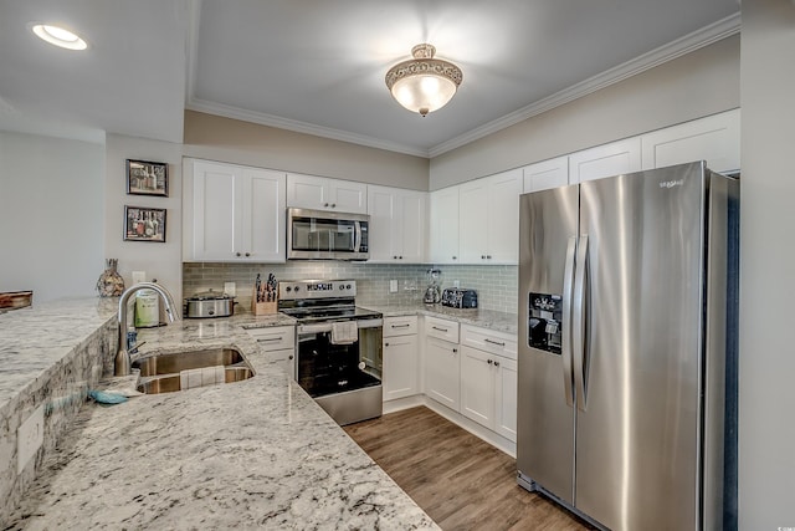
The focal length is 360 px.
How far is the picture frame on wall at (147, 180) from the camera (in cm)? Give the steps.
Edge pixels: (126, 178), (169, 178)
Physical span ≈ 31.1 cm
Apparent span = 169 − 126 = 43 px
Distance from the camera = focal length × physical span ÷ apparent span = 360 × 31.1 ÷ 43 = 260.4 cm
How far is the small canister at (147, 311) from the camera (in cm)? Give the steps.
Edge pixels: (147, 289), (147, 328)
Physical span ≈ 26.0 cm
Apparent span = 328 − 289 = 39 px
Distance from the camera = focal length × physical span ÷ apparent span = 360 × 26.0 ÷ 39 = 240.0 cm
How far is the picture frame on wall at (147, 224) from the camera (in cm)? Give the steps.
Edge pixels: (123, 224), (166, 224)
Physical span ≈ 31.1 cm
Apparent span = 166 − 123 = 43 px
Distance from the camera = focal length × physical span ÷ apparent span = 360 × 31.1 ÷ 43 = 260.4 cm
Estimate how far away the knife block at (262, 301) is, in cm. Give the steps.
Edge pixels: (264, 283), (264, 315)
Physical span ≈ 26.5 cm
Apparent span = 315 − 283 = 32 px
Distance from the camera = focal length × physical span ÷ apparent span = 360 × 26.5 ÷ 32 = 298.1 cm
